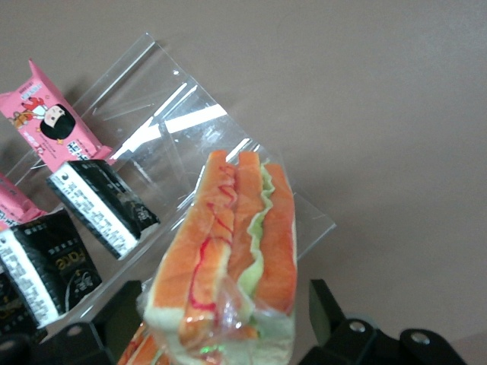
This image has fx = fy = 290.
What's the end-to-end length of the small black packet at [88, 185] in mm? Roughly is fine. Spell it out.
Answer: Seventy-three millimetres
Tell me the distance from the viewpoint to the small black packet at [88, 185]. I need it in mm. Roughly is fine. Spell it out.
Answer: One hundred ninety-eight millimetres
